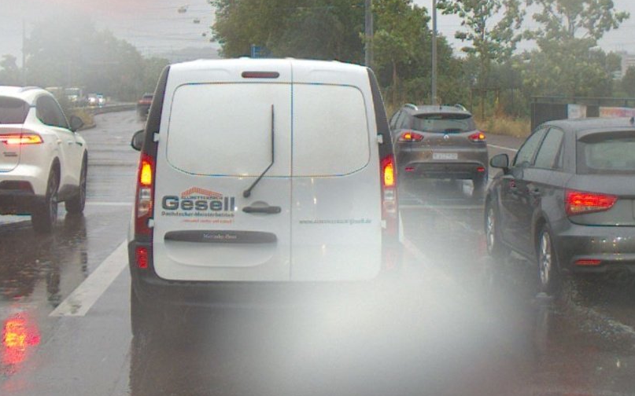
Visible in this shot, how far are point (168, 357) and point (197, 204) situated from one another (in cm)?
88

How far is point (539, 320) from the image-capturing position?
9.84 metres

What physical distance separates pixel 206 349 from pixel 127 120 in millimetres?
1375

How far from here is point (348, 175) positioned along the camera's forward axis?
766cm

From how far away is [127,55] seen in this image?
7.56m

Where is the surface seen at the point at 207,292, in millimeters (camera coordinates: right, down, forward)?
(-655, 536, 7601)

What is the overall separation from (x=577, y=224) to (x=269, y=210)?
3254 mm

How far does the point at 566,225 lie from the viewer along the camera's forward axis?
998 cm

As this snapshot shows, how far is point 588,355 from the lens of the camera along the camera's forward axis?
9.79 metres

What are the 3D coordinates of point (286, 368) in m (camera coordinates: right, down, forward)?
(-0.18, 0.95, 7.57)

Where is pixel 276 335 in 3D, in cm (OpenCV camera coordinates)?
(-24, 77, 760)

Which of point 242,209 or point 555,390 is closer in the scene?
point 242,209

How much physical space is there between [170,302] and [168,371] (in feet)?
1.26

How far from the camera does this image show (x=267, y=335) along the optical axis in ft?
25.0

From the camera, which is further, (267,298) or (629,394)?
(629,394)

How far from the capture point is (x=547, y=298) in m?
10.0

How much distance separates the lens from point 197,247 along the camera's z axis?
25.0 ft

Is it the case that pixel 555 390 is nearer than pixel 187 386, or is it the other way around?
pixel 187 386

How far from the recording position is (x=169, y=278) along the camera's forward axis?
7647 mm

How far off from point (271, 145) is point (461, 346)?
65.8 inches

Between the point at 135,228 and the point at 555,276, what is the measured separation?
160 inches
